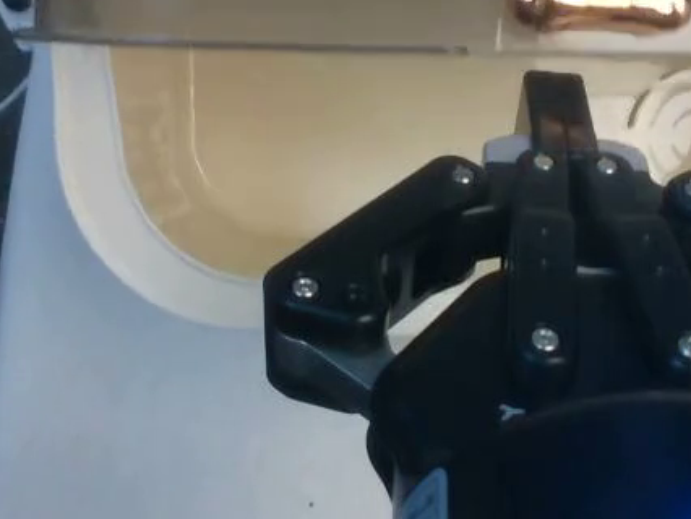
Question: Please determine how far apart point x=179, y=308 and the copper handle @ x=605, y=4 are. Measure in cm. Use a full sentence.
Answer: A string stretched from point x=179, y=308 to the copper handle @ x=605, y=4 would measure 20.5 cm.

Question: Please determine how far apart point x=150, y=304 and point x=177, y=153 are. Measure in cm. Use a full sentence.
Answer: A string stretched from point x=150, y=304 to point x=177, y=153 would measure 8.4 cm.

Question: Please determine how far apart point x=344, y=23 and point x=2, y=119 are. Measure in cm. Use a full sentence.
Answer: A string stretched from point x=344, y=23 to point x=2, y=119 would measure 117.1 cm.

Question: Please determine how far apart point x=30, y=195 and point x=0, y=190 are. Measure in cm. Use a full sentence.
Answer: A string stretched from point x=30, y=195 to point x=0, y=190 would measure 86.7 cm.

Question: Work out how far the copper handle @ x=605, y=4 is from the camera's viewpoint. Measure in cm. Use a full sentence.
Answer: In camera coordinates, the copper handle @ x=605, y=4 has a depth of 24.1 cm.

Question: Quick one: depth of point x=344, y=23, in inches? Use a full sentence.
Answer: Along the camera's viewing axis, point x=344, y=23 is 9.9 in out.

